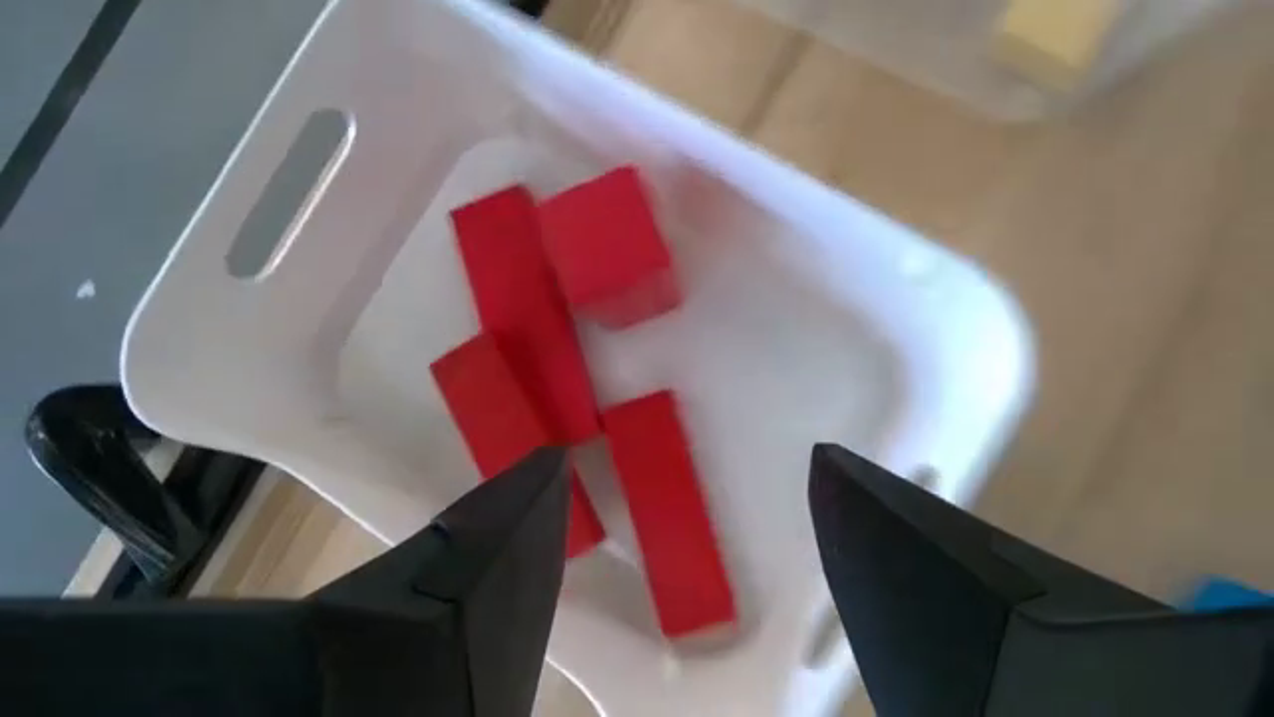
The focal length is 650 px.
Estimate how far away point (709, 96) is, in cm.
23.7
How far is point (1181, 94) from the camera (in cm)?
21.4
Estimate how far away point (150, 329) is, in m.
0.170
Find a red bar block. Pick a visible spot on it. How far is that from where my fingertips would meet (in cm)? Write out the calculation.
Where the fingertips would meet: at (701, 477), depth ≈ 11.0 cm
Red bar block: at (524, 315), depth ≈ 21.8 cm
Ahead = object depth - fingertip depth = 21.8 - 11.0 = 10.8 cm
Right of the fingertips ≈ -5.0 cm
Down from the fingertips ≈ -3.5 cm
Straight-line distance = √(ahead² + right² + down²) = √(10.8² + (-5.0)² + (-3.5)²) = 12.4 cm
